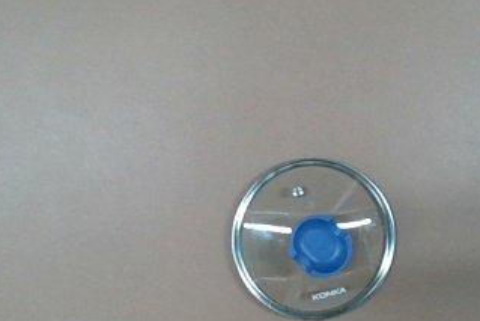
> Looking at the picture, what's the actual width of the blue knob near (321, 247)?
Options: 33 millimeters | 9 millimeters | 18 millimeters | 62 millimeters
62 millimeters
